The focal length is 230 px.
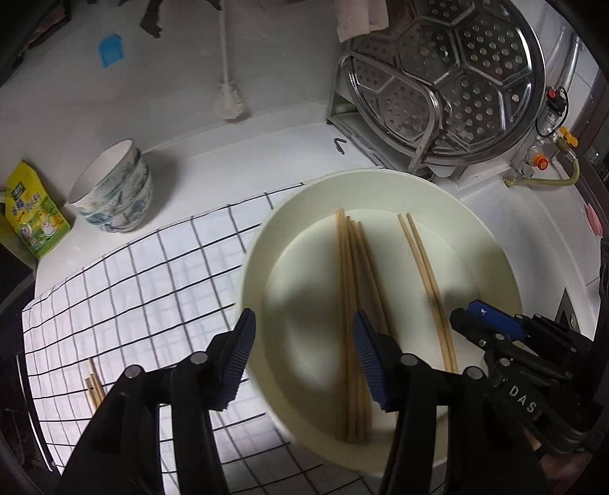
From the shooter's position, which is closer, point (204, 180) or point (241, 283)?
point (241, 283)

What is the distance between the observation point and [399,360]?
0.07 meters

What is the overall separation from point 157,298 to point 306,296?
0.17m

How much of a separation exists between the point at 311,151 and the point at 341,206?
0.534ft

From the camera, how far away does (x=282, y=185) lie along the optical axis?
0.33 m

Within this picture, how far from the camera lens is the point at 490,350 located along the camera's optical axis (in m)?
0.10

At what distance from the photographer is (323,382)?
0.613ft

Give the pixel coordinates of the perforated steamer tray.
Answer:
(457, 72)

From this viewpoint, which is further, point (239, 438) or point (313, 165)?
point (313, 165)

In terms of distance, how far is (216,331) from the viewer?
0.22 m

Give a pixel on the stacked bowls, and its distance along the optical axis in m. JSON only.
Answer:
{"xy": [121, 190], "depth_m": 0.201}

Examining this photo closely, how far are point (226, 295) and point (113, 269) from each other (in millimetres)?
163

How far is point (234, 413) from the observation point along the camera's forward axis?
7.29 inches

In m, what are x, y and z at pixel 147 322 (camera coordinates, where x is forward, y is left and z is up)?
(0.216, 0.179, -0.077)

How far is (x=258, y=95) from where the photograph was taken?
0.32 metres

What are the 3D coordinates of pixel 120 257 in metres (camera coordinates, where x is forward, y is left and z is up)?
(0.230, 0.234, -0.002)

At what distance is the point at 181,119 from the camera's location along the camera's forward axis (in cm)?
28.7

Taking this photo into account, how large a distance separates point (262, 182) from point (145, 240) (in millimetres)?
181

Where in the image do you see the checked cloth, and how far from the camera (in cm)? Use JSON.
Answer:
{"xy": [133, 289], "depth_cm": 22.8}
